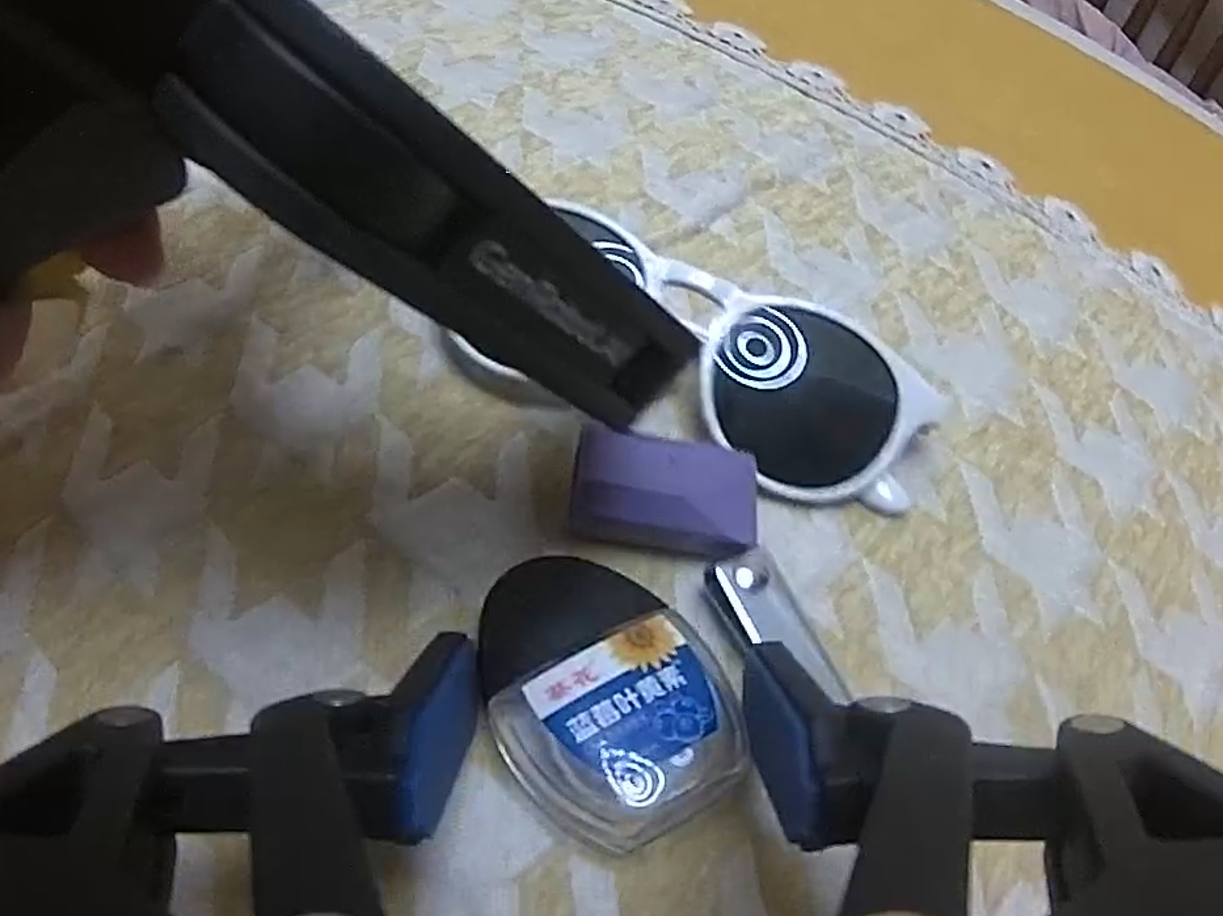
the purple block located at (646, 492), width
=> approximately 2.2 centimeters
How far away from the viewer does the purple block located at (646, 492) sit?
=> approximately 18.7 centimeters
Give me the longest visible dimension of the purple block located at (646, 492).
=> approximately 3.7 centimeters
